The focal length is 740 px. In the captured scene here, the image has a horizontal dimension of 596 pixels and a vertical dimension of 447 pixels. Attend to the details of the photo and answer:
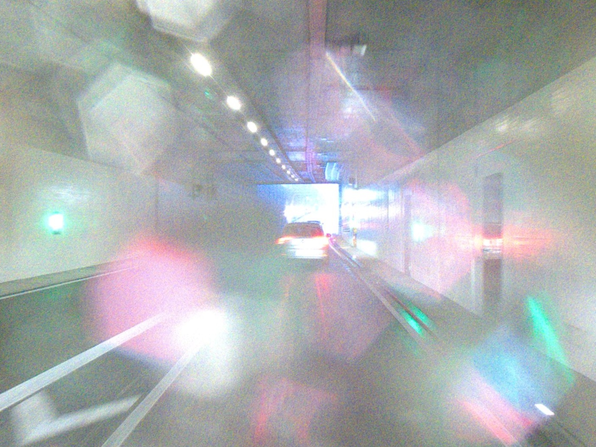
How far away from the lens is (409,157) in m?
21.3

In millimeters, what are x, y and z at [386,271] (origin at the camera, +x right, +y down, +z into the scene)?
(2702, 1399, 22661)

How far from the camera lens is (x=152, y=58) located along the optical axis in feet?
55.9

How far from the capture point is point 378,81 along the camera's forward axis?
65.0ft

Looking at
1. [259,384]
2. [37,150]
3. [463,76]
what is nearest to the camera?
[259,384]

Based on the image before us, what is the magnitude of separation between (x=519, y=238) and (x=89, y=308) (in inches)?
277

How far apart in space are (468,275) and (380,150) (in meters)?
16.1

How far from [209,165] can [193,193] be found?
5574 mm

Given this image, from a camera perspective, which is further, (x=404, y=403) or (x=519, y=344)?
(x=519, y=344)

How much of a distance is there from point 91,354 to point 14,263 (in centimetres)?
967

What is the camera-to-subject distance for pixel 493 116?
453 inches

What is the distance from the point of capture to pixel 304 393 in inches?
260

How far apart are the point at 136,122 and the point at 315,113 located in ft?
23.1

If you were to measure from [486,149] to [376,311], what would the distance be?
3.21m

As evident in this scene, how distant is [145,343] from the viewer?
9.08m

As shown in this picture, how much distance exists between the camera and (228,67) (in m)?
17.5

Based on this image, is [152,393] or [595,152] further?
[595,152]

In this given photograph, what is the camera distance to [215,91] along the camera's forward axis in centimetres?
2088

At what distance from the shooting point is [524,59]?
9827 mm

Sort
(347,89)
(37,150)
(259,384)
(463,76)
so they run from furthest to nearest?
(347,89) → (37,150) → (463,76) → (259,384)

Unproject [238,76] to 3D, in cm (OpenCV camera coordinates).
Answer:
(-152, -358, 1892)

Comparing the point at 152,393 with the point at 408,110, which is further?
the point at 408,110

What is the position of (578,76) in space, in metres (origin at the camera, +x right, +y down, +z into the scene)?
(2.92, -1.46, 7.79)
